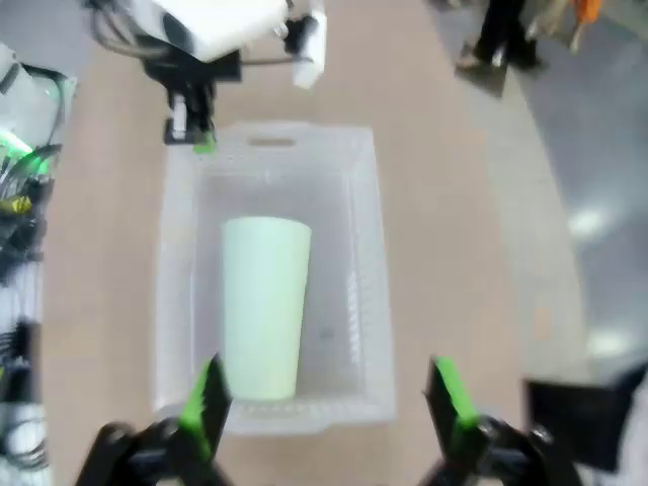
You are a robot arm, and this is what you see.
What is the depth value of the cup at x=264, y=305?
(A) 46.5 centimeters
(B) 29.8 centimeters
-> B
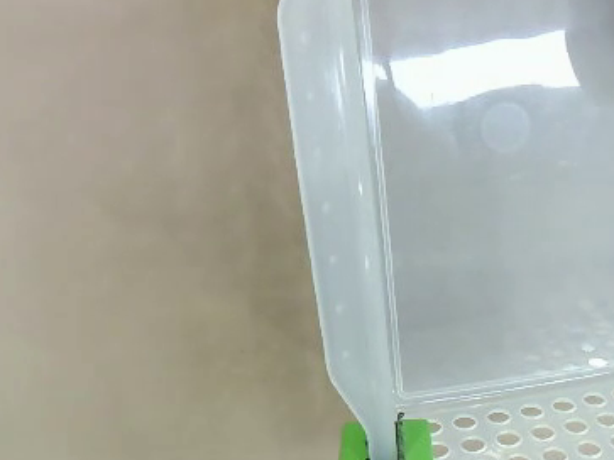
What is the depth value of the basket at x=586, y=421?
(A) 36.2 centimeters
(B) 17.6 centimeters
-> B
